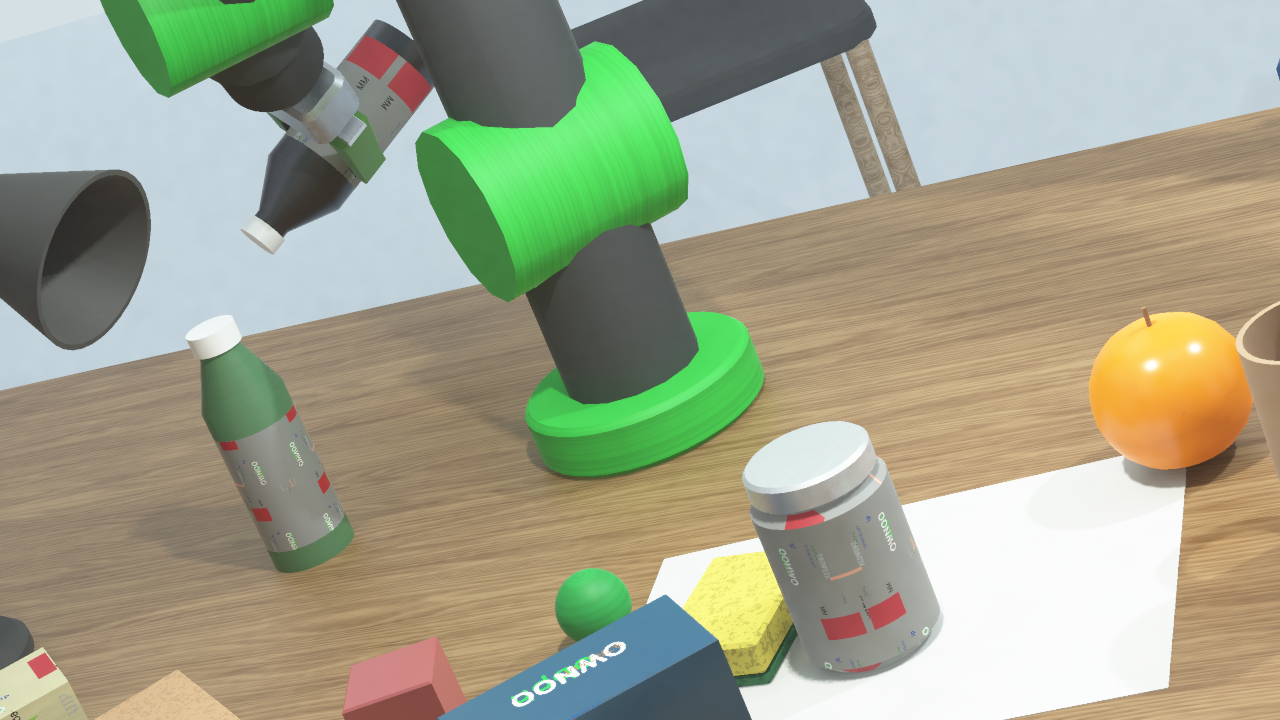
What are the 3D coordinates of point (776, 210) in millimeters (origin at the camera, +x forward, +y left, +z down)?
(3869, -191, -210)

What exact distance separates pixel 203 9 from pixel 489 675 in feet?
1.66

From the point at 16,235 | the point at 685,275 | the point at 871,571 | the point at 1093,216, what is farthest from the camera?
the point at 685,275

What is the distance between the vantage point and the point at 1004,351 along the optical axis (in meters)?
1.57

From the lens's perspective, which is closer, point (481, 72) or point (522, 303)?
point (481, 72)

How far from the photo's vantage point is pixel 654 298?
1.61 m

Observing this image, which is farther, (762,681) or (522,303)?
(522,303)

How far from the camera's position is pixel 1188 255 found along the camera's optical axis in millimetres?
1591

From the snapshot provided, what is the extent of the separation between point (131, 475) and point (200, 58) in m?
0.33

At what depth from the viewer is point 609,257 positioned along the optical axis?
158.6cm

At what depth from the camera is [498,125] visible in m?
1.55

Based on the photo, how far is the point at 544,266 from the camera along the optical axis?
5.150 feet

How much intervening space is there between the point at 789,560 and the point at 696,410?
32.2cm

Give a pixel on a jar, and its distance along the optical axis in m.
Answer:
(840,547), 1.271 m

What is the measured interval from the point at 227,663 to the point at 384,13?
433.8 centimetres

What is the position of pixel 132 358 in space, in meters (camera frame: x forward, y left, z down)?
(4.347, 0.799, -0.002)

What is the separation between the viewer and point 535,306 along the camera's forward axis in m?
1.62

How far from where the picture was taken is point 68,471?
1.97m
